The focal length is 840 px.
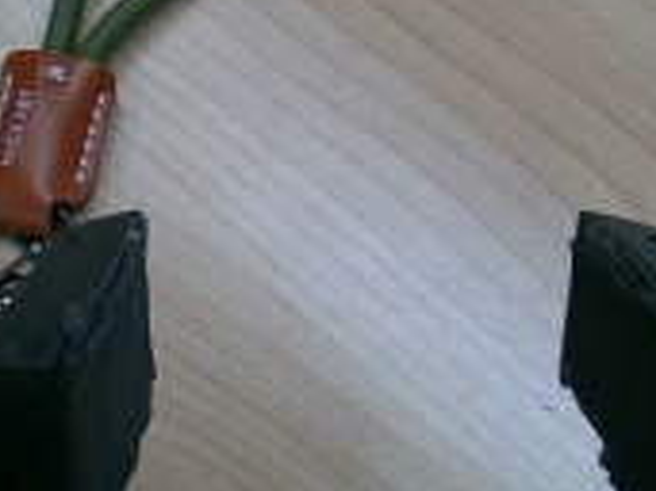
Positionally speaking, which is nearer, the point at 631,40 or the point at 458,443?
the point at 458,443

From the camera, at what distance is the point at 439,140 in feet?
0.648

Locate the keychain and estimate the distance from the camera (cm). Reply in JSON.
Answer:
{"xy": [51, 128], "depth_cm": 17.5}

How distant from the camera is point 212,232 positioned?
186 mm

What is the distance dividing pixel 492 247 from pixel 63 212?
9.6 cm

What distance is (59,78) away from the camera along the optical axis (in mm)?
177

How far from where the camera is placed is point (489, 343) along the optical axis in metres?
0.187

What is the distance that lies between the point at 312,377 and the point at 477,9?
0.099 m

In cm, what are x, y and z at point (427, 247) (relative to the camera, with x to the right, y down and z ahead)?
(2.2, 0.0, 19.1)

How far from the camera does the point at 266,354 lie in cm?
18.1

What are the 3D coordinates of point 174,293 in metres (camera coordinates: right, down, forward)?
(-0.034, 0.010, 0.182)

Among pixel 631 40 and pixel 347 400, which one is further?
pixel 631 40

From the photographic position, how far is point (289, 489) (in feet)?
0.575

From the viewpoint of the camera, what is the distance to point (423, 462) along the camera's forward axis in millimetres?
180

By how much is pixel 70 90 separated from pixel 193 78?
3.0 centimetres

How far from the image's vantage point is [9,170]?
17.1 centimetres
